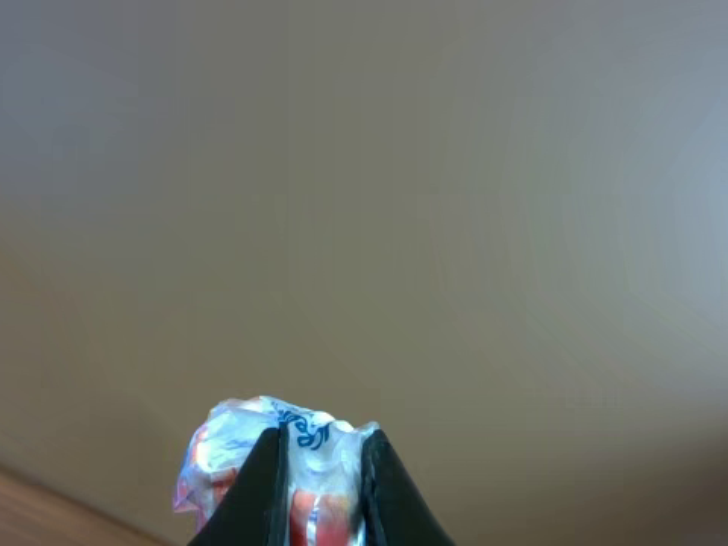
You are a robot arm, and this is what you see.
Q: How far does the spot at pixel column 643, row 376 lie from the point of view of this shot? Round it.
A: About 36 cm
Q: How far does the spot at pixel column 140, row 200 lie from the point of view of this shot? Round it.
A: About 20 cm
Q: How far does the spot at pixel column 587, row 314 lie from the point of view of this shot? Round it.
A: About 31 cm
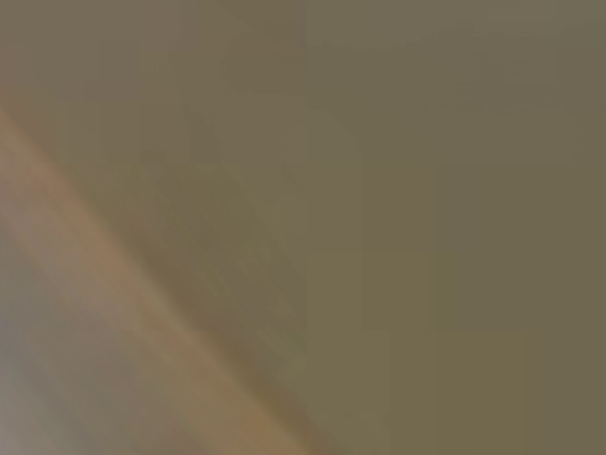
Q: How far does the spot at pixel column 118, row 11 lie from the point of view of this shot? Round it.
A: About 46 cm
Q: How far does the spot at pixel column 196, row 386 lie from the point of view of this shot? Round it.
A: About 44 cm
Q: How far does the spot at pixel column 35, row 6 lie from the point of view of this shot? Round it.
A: About 51 cm
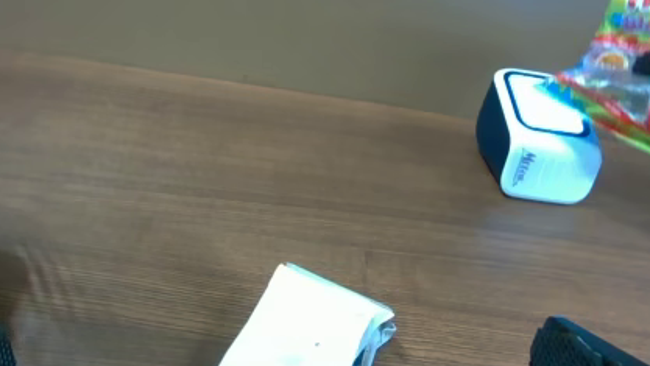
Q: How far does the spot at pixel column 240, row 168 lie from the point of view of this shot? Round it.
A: About 46 cm
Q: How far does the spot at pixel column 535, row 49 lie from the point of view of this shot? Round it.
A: About 60 cm
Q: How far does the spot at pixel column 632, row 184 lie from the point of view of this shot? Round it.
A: About 57 cm
